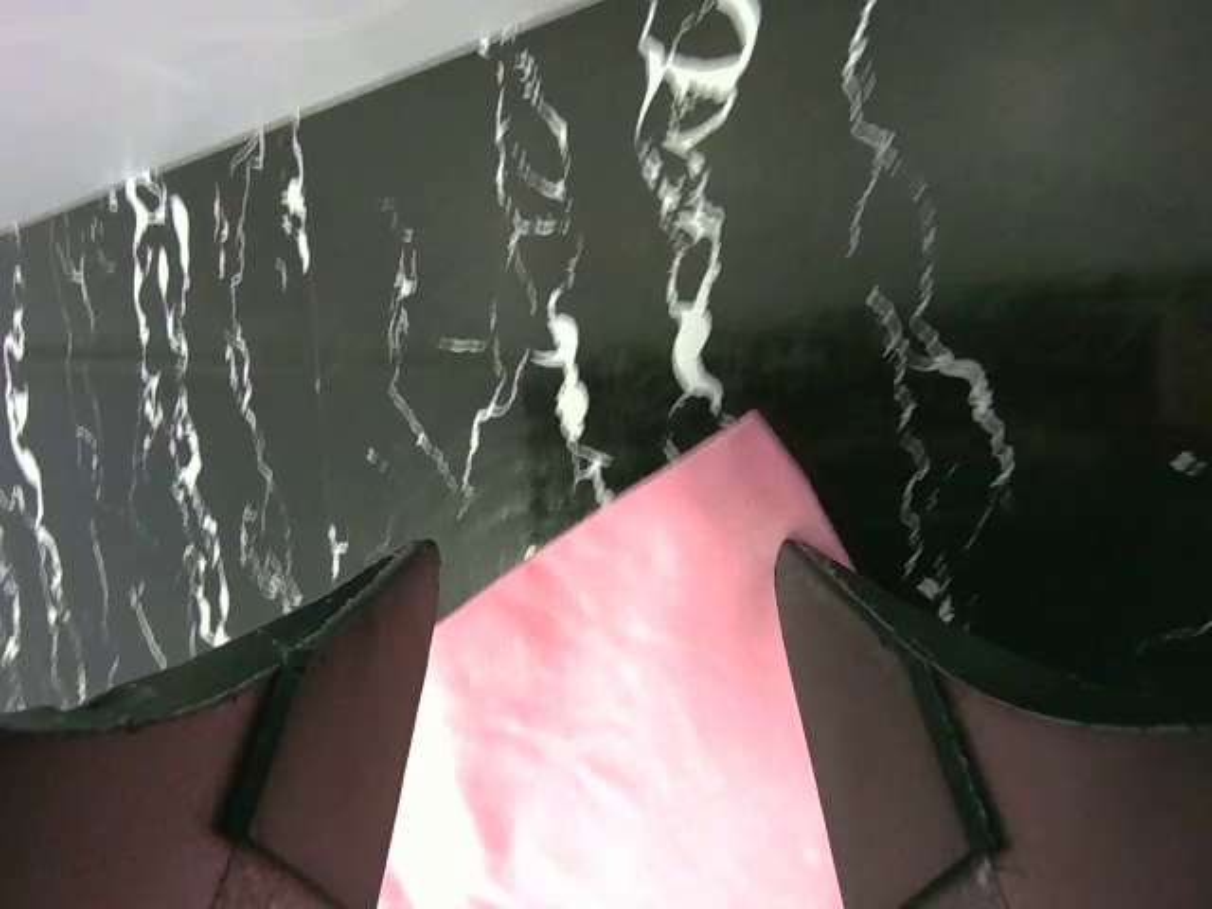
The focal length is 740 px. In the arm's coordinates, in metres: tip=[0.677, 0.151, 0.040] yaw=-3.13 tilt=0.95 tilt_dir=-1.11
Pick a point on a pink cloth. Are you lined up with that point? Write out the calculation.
Pink cloth: at (608, 758)
Where the gripper would land, going straight down: (650, 545)
Gap right in the image: about -0.014 m
Gap up in the image: about -0.053 m
Image right, in the arm's axes = (cos(yaw), sin(yaw)) = (cos(-3.13), sin(-3.13)) = (-1.000, -0.012)
Image up, in the arm's axes = (-sin(yaw), cos(yaw)) = (0.012, -1.000)
Move = gap right * image right + gap up * image up = -0.014 * (-1.000, -0.012) + (-0.053) * (0.012, -1.000) = (0.013, 0.053) m
Target = tip + move = (0.677, 0.151) + (0.013, 0.053) = (0.690, 0.204) m
Length of the move = sqrt(0.013^2 + 0.053^2) = 0.055 m
Lined up (within 0.02 m)? 0.055 >= 0.02, so no
